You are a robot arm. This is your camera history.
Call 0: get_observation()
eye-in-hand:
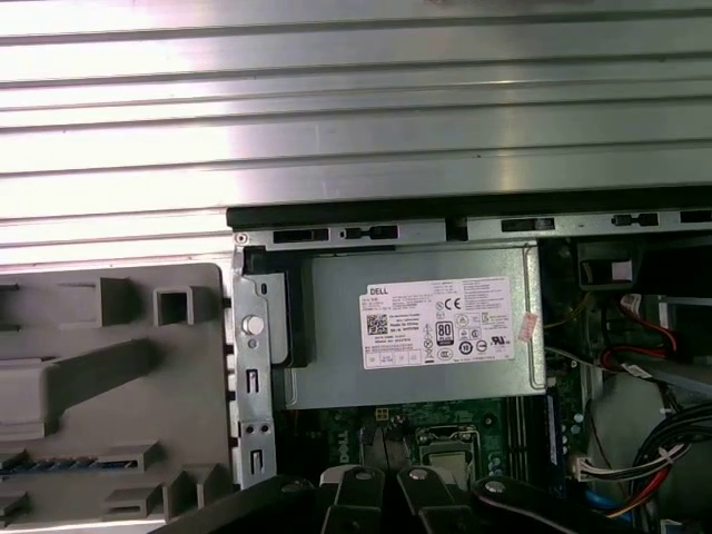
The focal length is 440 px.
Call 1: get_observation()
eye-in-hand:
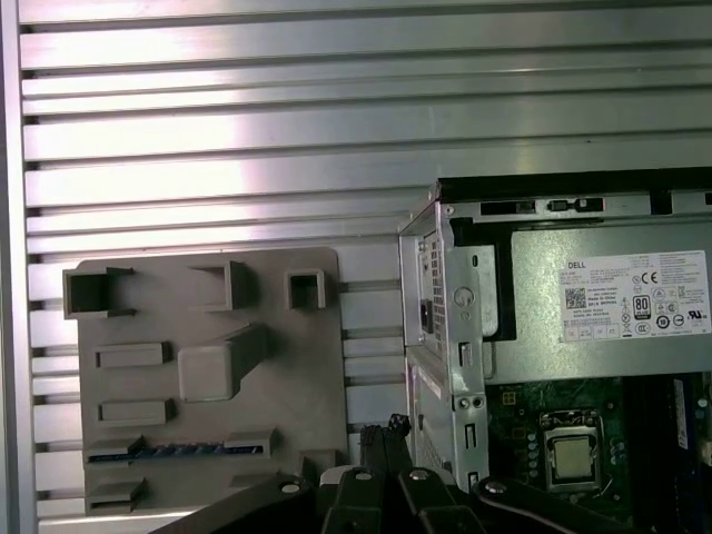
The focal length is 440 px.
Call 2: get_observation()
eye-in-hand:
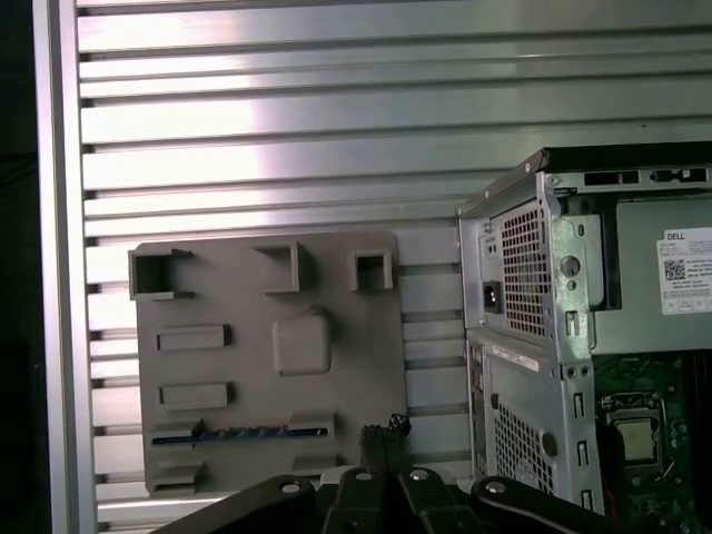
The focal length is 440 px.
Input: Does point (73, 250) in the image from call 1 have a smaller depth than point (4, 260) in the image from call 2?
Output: yes
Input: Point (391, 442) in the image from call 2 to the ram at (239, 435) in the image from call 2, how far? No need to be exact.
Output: approx. 23 cm
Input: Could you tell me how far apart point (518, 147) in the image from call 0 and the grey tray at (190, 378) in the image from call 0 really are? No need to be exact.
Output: approx. 35 cm
